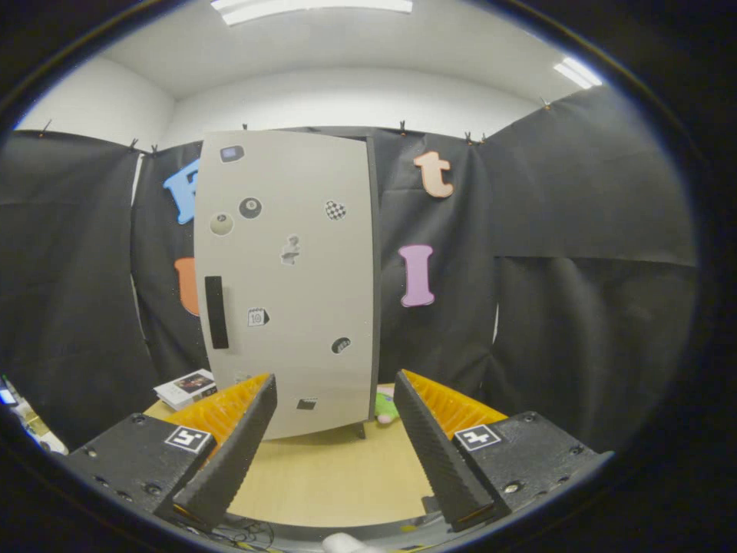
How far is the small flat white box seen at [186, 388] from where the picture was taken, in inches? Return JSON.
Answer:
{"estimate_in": 23.6}
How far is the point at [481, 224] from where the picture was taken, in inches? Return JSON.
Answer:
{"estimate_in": 42.5}
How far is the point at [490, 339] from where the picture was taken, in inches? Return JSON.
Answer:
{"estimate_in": 43.2}
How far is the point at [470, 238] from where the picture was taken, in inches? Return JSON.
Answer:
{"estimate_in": 42.8}
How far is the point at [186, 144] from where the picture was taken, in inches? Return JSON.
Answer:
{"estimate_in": 34.8}
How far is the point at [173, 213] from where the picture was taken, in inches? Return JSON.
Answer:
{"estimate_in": 34.5}
